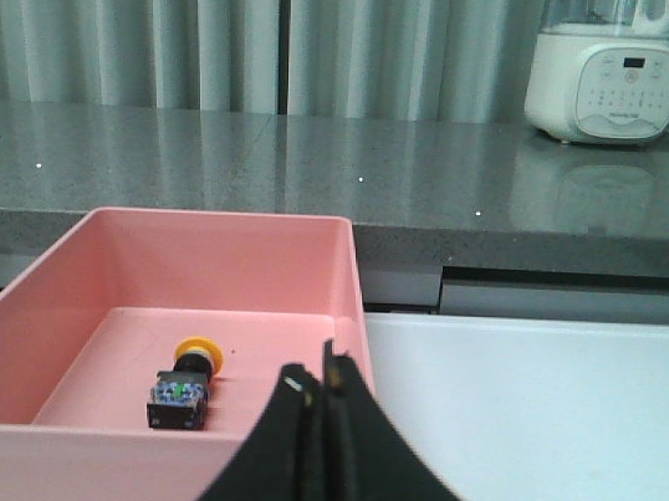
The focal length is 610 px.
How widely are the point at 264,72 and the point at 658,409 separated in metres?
0.879

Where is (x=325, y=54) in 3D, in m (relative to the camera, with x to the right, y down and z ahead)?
(-0.018, -0.371, 1.153)

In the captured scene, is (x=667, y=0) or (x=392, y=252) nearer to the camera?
(x=392, y=252)

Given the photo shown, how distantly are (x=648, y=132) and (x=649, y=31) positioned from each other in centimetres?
15.0

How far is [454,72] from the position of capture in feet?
3.904

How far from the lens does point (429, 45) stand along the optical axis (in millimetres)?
1128

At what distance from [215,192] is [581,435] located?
16.51 inches

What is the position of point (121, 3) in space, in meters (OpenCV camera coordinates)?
(-0.387, -0.449, 1.097)

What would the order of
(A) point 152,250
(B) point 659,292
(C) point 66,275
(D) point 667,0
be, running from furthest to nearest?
1. (D) point 667,0
2. (B) point 659,292
3. (A) point 152,250
4. (C) point 66,275

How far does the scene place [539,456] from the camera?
1.435 feet

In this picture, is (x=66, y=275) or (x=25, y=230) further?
(x=25, y=230)

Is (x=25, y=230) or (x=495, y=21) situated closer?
(x=25, y=230)

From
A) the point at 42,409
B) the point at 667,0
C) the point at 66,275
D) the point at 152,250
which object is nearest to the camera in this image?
the point at 42,409

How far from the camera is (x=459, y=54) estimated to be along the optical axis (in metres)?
1.176

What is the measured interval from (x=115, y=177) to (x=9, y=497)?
1.488 feet

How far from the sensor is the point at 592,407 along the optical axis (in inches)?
19.54

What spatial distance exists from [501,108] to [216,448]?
1.065 m

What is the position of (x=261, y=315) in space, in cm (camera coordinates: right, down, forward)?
(-7.1, 6.3, 59.5)

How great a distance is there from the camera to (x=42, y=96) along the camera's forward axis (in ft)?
3.755

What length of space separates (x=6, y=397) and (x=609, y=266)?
20.80 inches

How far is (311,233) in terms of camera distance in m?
0.568

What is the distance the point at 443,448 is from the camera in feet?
1.441

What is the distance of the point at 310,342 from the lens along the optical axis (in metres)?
0.556
